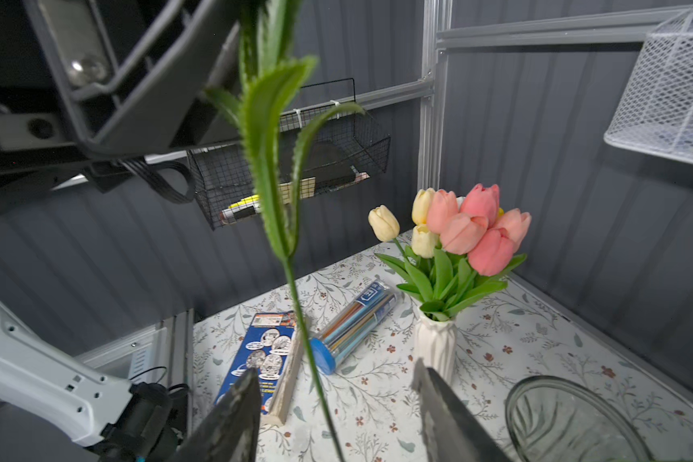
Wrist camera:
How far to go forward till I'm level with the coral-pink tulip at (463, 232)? 158 mm
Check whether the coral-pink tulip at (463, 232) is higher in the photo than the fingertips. Yes
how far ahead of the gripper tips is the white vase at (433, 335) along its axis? 210 mm
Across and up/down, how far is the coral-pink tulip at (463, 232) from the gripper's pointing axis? Right by 108 mm / down by 25 mm
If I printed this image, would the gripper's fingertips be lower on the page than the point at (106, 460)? No
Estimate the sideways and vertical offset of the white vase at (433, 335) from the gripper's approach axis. Right by 122 mm / down by 199 mm
